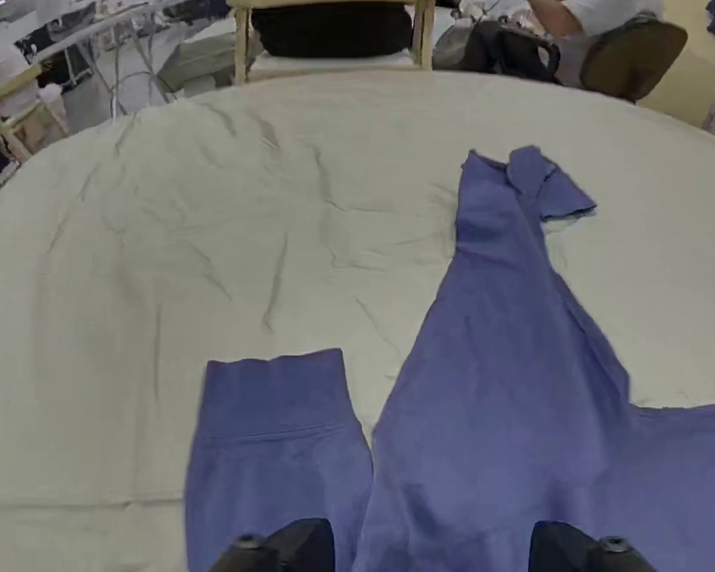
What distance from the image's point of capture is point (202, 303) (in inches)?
9.81

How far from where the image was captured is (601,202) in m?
0.34

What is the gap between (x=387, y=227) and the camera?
0.30m

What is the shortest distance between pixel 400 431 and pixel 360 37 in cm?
100.9

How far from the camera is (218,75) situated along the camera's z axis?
1.40m

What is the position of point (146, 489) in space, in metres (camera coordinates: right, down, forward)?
(-0.119, 0.099, 0.161)

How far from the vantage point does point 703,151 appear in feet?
1.88

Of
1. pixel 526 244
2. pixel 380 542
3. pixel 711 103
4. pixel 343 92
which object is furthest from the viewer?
pixel 711 103

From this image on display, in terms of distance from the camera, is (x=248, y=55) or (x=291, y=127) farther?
(x=248, y=55)

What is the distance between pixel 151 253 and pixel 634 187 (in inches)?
20.84

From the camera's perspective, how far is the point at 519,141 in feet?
1.42

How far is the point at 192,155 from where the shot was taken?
417 millimetres

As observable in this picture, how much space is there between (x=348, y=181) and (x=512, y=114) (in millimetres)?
331

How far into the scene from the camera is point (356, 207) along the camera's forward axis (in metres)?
0.32

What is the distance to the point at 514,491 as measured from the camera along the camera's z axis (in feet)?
0.49

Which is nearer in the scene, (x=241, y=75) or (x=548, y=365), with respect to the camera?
(x=548, y=365)

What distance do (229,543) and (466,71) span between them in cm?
177.1

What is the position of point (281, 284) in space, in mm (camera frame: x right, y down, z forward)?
(-52, -2, 257)

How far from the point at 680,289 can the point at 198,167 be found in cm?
50.2

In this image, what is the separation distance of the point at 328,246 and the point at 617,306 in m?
0.23

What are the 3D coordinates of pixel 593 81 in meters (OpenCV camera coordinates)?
(0.717, -0.727, 0.964)

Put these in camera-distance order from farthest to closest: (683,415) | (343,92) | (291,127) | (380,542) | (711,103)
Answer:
(711,103) → (343,92) → (291,127) → (683,415) → (380,542)
